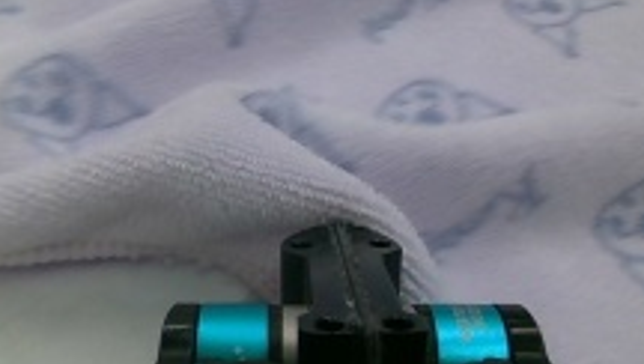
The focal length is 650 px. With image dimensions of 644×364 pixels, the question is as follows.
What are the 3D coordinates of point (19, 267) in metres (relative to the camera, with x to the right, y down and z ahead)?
(-0.057, 0.016, 0.117)

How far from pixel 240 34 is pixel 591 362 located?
0.336ft

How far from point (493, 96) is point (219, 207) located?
0.271 feet

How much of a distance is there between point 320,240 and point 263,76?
66mm

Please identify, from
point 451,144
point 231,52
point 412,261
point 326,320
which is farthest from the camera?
point 231,52

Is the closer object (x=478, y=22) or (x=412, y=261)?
(x=412, y=261)

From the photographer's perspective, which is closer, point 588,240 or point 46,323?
point 46,323

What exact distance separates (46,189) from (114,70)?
57 millimetres

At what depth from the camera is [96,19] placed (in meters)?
0.151

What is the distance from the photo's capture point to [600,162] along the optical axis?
0.141 meters

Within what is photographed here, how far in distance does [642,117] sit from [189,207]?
0.348 ft

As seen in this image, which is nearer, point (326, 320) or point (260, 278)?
point (326, 320)

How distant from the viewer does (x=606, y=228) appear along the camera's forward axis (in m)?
0.135

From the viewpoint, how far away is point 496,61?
0.163 meters

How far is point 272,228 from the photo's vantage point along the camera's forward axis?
0.100 metres

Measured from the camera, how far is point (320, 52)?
0.160 metres

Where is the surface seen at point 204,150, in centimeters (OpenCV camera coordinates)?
(-1.8, -0.5, 9.6)

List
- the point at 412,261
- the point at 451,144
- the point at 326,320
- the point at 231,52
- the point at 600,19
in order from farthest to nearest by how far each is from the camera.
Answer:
the point at 600,19 > the point at 231,52 > the point at 451,144 > the point at 412,261 > the point at 326,320

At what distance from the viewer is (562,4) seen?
0.180m

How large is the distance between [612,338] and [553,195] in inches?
1.24

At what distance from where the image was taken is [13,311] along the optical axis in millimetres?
111

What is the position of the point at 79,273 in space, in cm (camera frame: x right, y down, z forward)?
(-4.5, 1.7, 11.6)

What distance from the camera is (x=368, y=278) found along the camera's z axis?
8.7 centimetres
